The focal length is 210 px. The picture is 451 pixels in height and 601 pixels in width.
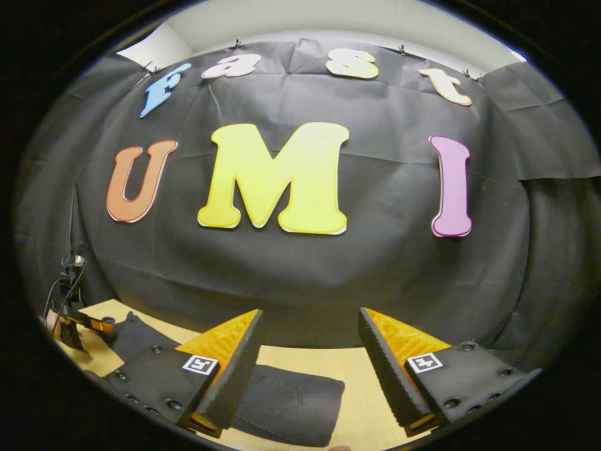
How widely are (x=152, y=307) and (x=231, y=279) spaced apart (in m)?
0.348

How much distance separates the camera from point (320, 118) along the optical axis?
486mm

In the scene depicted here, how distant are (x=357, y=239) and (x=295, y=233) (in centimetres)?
14.4

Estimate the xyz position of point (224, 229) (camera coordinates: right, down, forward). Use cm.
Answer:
(-18.5, 1.0, 46.2)

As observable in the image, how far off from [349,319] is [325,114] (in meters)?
0.638

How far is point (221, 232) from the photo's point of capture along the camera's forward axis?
0.462 m

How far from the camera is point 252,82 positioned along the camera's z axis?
512 millimetres

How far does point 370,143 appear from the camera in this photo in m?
0.472

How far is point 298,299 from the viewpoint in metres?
0.454

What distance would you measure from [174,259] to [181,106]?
0.618 m

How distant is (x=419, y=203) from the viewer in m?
0.436

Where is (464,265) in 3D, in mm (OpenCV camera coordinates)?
(490, 132, 441)

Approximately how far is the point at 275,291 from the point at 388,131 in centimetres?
58.0

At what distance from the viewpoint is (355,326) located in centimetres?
46.3

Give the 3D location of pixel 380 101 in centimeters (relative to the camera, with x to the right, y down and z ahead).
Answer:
(25.5, -46.6, 50.4)

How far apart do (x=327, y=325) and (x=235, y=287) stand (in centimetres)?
26.3

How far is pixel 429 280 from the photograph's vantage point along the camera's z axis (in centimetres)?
44.9

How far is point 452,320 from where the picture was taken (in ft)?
1.470
